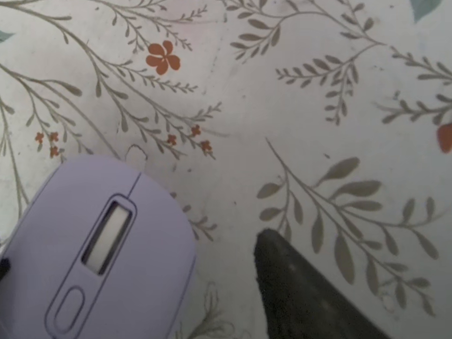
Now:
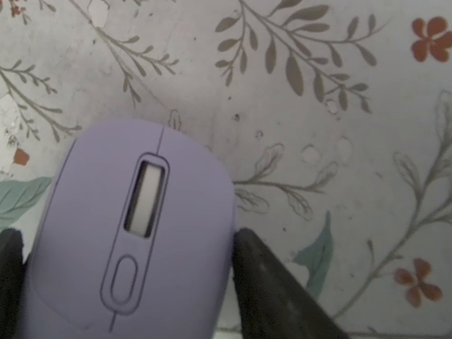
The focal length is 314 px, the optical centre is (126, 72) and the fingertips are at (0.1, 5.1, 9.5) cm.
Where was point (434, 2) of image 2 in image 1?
out of view
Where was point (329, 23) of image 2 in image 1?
[381, 201]
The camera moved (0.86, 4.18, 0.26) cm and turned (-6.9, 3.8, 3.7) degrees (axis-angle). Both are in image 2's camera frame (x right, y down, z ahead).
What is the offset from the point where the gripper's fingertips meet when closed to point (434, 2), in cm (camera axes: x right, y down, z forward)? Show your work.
In image 1: out of view, so can't triangulate
Depth ≈ 12.0 cm
Right of the camera ≈ 11.8 cm
Down from the camera ≈ -2.5 cm
From the fingertips = (right, down, depth) - fingertips = (11.8, -2.5, 12.0) - (0.1, 5.1, 9.5) = (11.7, -7.6, 2.5) cm
Between the fingers? no
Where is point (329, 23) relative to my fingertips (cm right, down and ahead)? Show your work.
In image 1: (381, 201)
Lens distortion: small, but non-square pixels can throw off triangulation
Depth ≈ 12.2 cm
Right of the camera = (x - centre x) · depth / focal length = (329 - 126) · 12.2 / 314 = 7.9 cm
Down from the camera = (y - centre y) · depth / focal length = (23 - 72) · 12.2 / 314 = -1.9 cm
From the fingertips = (right, down, depth) - fingertips = (7.9, -1.9, 12.2) - (0.1, 5.1, 9.5) = (7.8, -7.0, 2.7) cm
Between the fingers? no
